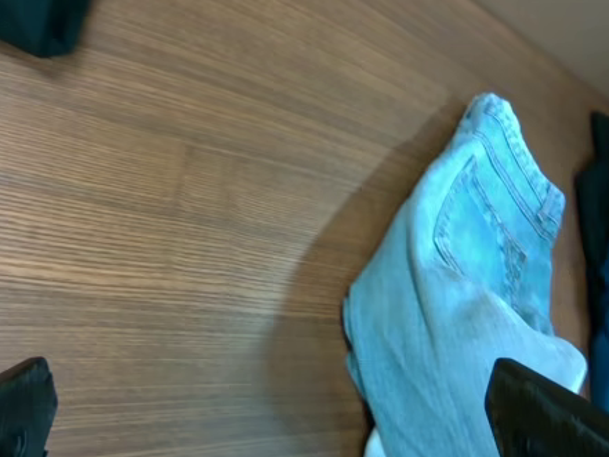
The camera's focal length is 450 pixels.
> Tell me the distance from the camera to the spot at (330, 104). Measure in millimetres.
369
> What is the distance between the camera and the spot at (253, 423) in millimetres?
285
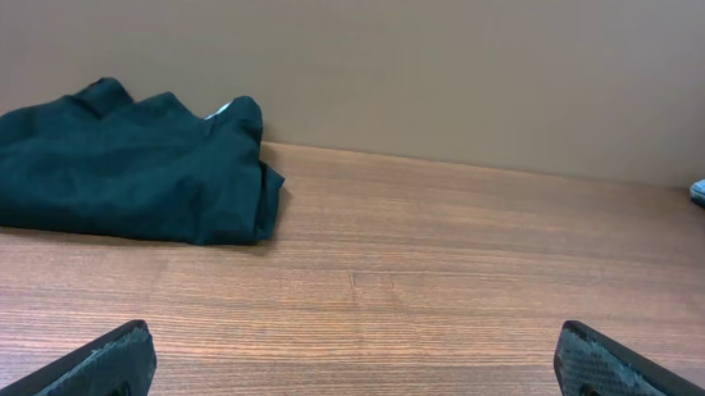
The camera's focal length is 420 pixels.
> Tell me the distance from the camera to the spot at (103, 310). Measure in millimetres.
305
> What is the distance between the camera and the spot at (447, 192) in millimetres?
570
